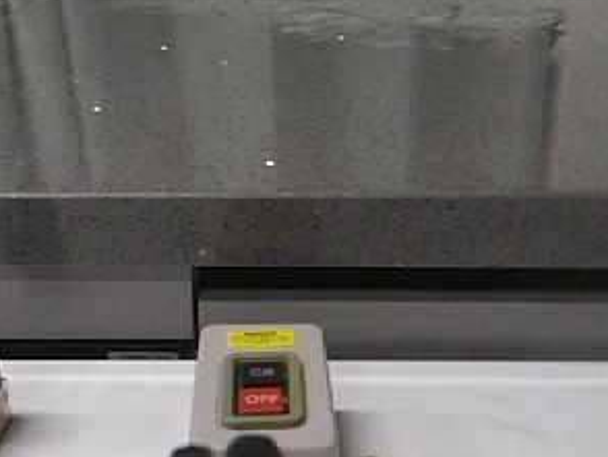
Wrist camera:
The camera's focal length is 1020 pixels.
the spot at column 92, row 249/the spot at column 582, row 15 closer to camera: the spot at column 92, row 249
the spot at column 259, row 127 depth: 62 centimetres
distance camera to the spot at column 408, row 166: 54 centimetres
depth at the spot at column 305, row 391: 41 centimetres
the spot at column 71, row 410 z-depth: 49 centimetres
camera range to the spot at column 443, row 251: 51 centimetres
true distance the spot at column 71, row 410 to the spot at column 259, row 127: 21 centimetres
